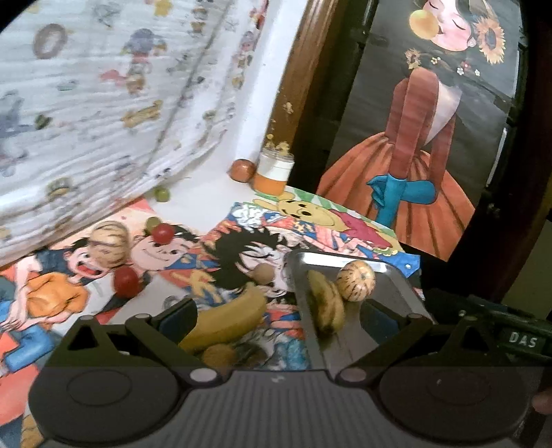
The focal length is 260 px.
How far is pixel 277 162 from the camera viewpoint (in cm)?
56.9

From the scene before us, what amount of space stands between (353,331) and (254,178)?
1.478 ft

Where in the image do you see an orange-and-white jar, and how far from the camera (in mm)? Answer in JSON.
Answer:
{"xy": [274, 172], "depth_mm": 582}

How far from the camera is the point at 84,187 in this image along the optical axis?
22.2cm

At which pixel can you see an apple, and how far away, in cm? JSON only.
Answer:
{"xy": [242, 169], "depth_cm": 62.4}

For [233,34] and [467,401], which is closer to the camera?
[467,401]

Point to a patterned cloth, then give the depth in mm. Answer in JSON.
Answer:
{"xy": [86, 103], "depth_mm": 175}

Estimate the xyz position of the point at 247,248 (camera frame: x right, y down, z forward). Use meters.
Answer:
(-0.045, 0.016, 0.375)

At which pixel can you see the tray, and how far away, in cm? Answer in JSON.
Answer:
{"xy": [393, 279], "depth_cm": 39.3}

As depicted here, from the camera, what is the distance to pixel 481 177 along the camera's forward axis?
69.8 cm

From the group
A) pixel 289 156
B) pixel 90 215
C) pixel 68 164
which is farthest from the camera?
pixel 289 156

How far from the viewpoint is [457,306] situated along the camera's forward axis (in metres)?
0.14

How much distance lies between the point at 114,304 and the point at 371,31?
100.1 centimetres

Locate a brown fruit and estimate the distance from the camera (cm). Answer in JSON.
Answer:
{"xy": [264, 274], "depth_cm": 30.2}

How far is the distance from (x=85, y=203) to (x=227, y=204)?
29.2 cm

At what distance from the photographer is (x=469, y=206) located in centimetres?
75.2

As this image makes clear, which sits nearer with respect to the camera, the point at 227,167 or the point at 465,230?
the point at 227,167

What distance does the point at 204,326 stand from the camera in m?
0.19

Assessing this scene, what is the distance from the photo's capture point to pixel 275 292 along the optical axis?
30.5cm

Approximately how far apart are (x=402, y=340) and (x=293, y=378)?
0.04 metres

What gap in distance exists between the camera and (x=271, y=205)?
56.0cm

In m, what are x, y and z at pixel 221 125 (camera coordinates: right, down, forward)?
(-0.118, -0.233, 0.485)
